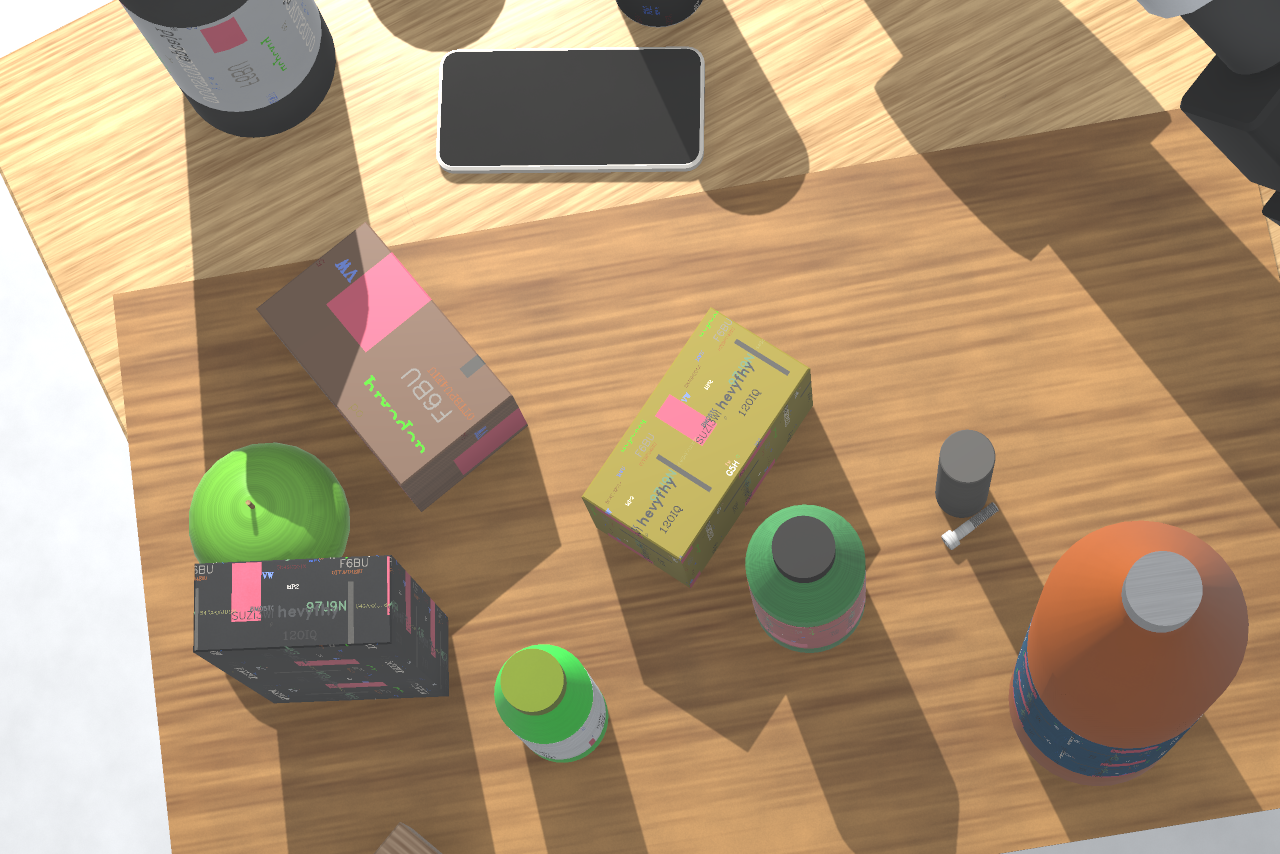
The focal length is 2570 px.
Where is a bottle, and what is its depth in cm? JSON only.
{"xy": [1126, 651], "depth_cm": 104.6}
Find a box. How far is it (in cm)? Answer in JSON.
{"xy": [394, 366], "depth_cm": 132.2}
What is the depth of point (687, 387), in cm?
129.4
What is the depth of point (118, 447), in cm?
222.9
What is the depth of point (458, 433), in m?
1.310
